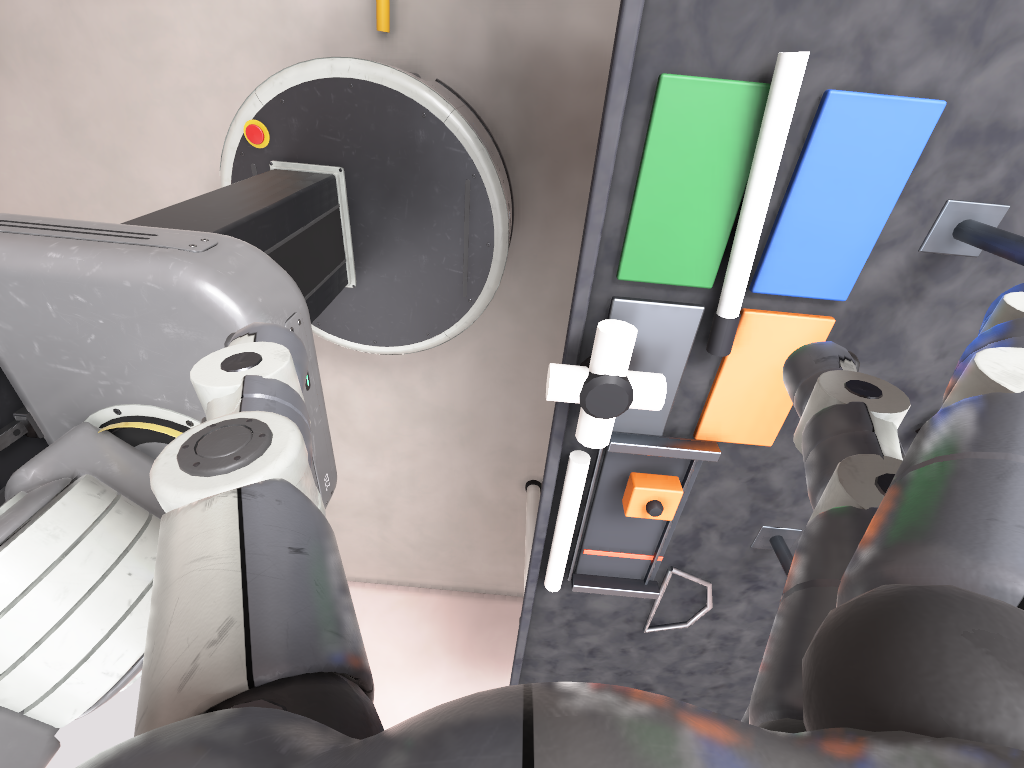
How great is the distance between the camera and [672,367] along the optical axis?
539 millimetres

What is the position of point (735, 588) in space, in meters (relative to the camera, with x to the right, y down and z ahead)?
(0.371, 0.339, 0.777)

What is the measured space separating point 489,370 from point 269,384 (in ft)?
4.355

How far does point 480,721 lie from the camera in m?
0.033

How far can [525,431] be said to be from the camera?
1577 millimetres

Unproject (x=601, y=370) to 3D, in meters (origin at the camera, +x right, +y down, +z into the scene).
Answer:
(0.089, -0.013, 0.468)

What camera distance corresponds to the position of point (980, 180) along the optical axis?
427mm

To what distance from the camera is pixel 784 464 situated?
0.624 m

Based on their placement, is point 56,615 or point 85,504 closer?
point 56,615

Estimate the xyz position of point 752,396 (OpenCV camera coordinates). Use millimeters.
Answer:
(285, 15, 555)

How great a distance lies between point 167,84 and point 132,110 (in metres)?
0.118

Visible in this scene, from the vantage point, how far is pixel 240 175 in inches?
36.24

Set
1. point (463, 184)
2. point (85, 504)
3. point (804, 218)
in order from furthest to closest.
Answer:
1. point (463, 184)
2. point (804, 218)
3. point (85, 504)

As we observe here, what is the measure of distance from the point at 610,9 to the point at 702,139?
0.777 m

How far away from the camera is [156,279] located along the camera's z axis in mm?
293

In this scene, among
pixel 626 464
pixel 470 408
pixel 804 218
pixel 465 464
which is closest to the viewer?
pixel 804 218

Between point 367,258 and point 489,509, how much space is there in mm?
1117

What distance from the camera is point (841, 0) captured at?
1.191ft

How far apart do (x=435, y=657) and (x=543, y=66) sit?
1.998m

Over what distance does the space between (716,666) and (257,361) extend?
107.3 centimetres

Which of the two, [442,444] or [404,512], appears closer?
[442,444]

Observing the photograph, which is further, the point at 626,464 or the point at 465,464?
the point at 465,464

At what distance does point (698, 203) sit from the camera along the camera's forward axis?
440mm
